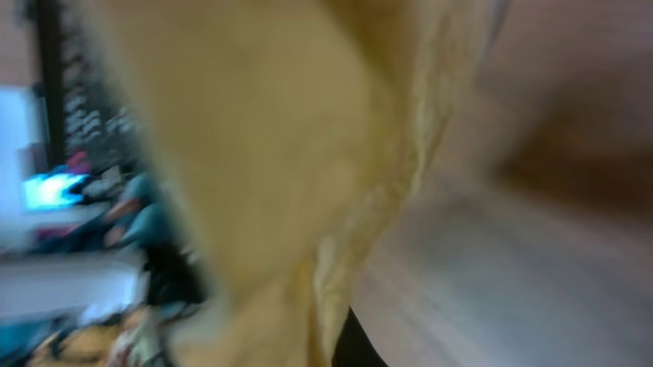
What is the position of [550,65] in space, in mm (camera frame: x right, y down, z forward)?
(140, -72, 203)

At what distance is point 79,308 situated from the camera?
391mm

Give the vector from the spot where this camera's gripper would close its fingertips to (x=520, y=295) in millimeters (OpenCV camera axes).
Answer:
(132, 41, 125)

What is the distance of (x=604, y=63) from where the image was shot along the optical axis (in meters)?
0.18

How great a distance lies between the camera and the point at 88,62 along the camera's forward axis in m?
0.43

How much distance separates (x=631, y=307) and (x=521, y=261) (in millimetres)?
56

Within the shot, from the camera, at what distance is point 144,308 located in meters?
0.43

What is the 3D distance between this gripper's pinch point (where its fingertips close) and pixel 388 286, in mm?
236

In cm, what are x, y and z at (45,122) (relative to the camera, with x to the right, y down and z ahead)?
(-37.4, -8.0, 44.0)

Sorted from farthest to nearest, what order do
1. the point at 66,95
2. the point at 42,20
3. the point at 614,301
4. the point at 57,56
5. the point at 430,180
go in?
1. the point at 66,95
2. the point at 57,56
3. the point at 42,20
4. the point at 430,180
5. the point at 614,301

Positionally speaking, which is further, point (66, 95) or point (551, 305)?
point (66, 95)

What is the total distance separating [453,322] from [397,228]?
0.288ft

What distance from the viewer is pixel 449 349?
0.26 metres

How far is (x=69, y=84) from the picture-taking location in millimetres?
430

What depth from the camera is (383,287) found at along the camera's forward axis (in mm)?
318

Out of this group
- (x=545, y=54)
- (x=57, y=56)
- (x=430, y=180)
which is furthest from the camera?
(x=57, y=56)

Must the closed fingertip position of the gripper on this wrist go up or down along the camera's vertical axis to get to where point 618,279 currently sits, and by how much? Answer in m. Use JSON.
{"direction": "down", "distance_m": 0.019}

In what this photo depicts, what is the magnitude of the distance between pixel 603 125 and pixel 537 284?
10.4cm

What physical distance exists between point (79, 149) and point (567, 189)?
592 mm

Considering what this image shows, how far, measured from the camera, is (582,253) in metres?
0.19

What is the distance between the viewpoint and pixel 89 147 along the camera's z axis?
0.50 metres

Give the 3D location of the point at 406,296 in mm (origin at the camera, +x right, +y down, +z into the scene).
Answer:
(74, 102, 295)

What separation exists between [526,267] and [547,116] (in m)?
0.10

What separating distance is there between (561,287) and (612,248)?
3.7 cm

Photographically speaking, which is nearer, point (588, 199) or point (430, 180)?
point (588, 199)

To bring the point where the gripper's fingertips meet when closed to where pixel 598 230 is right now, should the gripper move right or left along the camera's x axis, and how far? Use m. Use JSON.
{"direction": "right", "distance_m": 0.156}

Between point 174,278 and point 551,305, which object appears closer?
point 551,305
